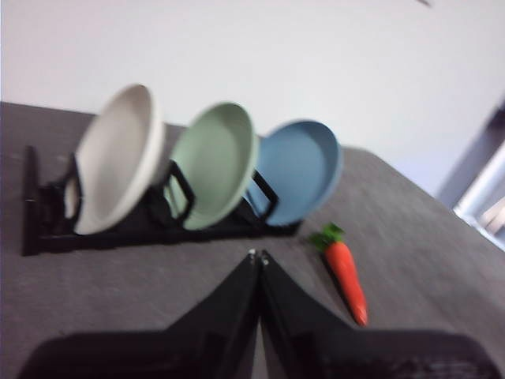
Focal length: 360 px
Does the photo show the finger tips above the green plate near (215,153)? No
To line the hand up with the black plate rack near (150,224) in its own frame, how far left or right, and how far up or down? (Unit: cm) 15.6 to the left; 15.7 down
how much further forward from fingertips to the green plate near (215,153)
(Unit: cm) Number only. 43.0
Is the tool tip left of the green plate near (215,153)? No
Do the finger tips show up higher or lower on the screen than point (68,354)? Higher
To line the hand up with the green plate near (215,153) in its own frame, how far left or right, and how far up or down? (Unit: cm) 6.8 to the left; 7.1 down
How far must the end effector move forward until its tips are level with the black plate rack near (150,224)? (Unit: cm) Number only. 35.4
